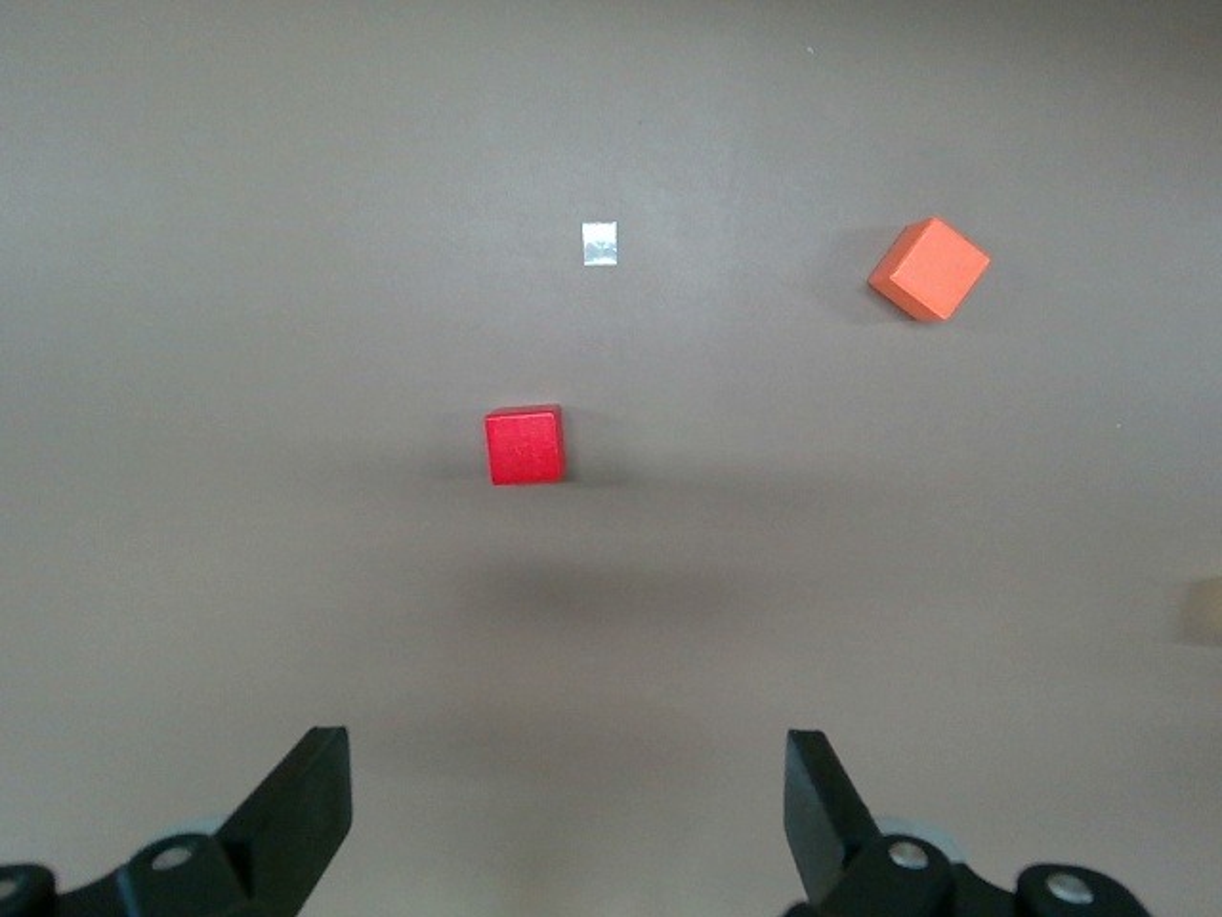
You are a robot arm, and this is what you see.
Query: depth of the red block at 524,434
Reply in plain English.
Result: Seen from the camera, the red block at 524,434 lies at a depth of 50.8 centimetres.
Query: Guess how far the orange-red cube at 930,268 is from the lens. Reply in plain English.
Result: The orange-red cube at 930,268 appears at a camera distance of 48.4 centimetres.
Query: gripper aperture needed for the red block at 524,434? Reply in plain English.
Result: In reality, the red block at 524,434 is 5.2 centimetres wide.
Query: Tell me how far it is between the red block at 524,434 and the orange-red cube at 930,268. Reply in plain English.
Result: The 3D distance between the red block at 524,434 and the orange-red cube at 930,268 comes to 29.2 centimetres.
